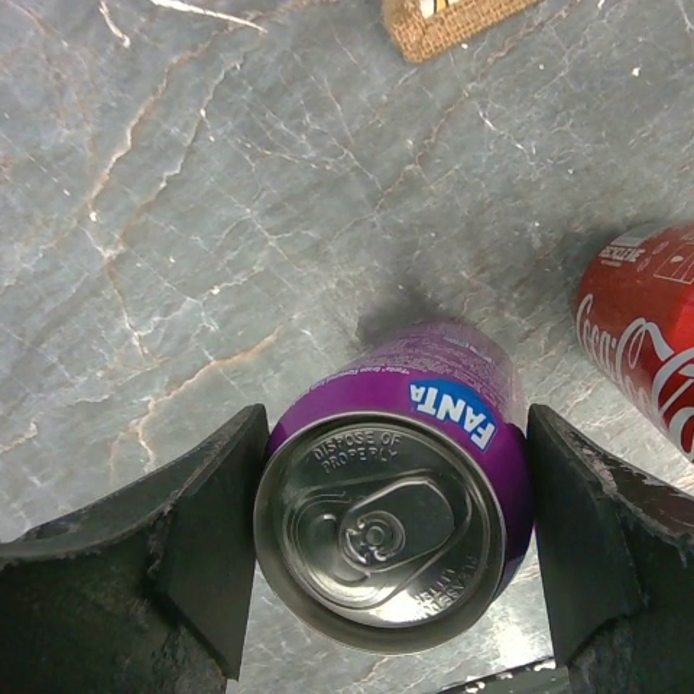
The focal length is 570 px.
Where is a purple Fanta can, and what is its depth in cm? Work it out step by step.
Location: (393, 519)
Edge pixels: (256, 502), (528, 479)
Size in pixels = sqrt((528 - 256)^2 + (502 - 479)^2) = 273 px
Physical size ≈ 5.8 cm
Depth = focal length * physical size / size in pixels = 570 * 5.8 / 273 = 12.1 cm
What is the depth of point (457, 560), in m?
0.115
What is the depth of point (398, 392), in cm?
11.8
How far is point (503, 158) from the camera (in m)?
0.213
